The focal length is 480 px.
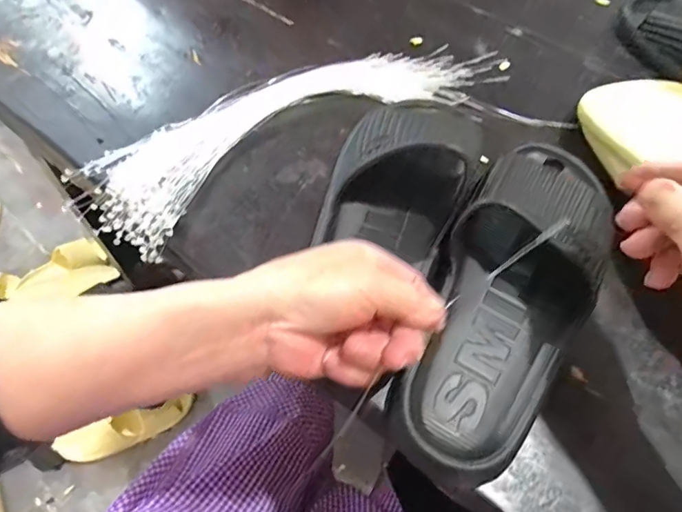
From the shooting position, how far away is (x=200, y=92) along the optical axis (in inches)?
18.33

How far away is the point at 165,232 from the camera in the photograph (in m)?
0.373

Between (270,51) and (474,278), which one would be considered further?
(270,51)

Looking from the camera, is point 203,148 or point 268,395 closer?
point 203,148

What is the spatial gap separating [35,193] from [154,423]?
3.975ft

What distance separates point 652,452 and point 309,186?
31.8 cm

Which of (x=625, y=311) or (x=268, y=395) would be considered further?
(x=268, y=395)

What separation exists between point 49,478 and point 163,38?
3.466 feet

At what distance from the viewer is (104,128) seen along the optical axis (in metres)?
0.430

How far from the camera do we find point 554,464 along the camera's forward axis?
30.6 cm

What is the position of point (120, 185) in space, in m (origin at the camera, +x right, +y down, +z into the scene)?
(-0.179, -0.057, 0.389)

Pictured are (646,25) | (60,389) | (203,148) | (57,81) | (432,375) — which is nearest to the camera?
(60,389)

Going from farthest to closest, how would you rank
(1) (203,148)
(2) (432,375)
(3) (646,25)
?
(3) (646,25) → (1) (203,148) → (2) (432,375)

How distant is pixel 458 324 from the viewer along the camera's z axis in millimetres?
331

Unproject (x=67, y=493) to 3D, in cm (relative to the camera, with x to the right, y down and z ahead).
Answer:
(-61.7, 53.5, 108.2)

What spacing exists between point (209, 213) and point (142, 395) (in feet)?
0.579

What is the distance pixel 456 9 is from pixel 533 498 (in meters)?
0.511

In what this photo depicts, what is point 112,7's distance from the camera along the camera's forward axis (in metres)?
0.532

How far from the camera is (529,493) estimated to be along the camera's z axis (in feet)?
0.972

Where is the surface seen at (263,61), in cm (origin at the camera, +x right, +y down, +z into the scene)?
(-8.0, -20.3, 49.9)

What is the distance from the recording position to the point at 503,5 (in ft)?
1.867

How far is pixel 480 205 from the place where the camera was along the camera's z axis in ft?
1.076

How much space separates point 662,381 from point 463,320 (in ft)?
0.487
